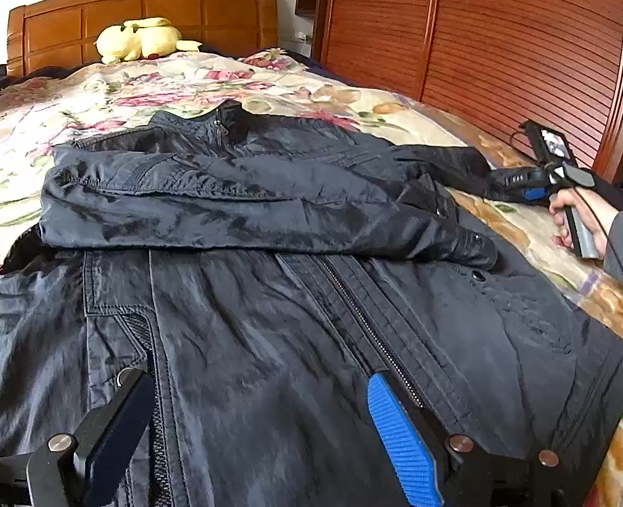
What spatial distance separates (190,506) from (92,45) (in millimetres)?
1790

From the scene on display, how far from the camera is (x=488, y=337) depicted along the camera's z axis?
0.22 metres

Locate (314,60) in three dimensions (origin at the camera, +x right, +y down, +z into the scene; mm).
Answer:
(46, -943, 1445)

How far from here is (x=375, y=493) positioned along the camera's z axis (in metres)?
0.12

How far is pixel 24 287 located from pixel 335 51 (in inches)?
60.99

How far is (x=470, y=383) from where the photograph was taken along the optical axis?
0.607ft

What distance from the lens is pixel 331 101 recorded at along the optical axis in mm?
787

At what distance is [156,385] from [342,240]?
180 millimetres

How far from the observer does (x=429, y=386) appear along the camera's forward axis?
18.2 centimetres

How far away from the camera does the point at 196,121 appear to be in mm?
505

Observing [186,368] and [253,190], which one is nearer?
[186,368]

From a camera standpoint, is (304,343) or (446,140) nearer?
(304,343)

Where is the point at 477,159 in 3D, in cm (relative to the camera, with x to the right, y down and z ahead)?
(29.7, -16.9, 52.5)

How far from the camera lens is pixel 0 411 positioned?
0.11 metres

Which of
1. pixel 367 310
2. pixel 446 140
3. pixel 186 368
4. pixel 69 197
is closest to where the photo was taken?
pixel 186 368

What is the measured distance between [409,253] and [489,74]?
0.85 metres

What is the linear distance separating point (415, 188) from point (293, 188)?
0.16 m

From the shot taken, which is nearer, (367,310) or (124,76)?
(367,310)

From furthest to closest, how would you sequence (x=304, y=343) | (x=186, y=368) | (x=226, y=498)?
(x=304, y=343) > (x=186, y=368) > (x=226, y=498)

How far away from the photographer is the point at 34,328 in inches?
6.21

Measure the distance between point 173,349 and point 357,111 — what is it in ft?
2.34

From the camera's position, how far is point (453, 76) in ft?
2.92

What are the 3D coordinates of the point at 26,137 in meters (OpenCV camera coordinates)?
(-0.610, -0.287, 0.510)
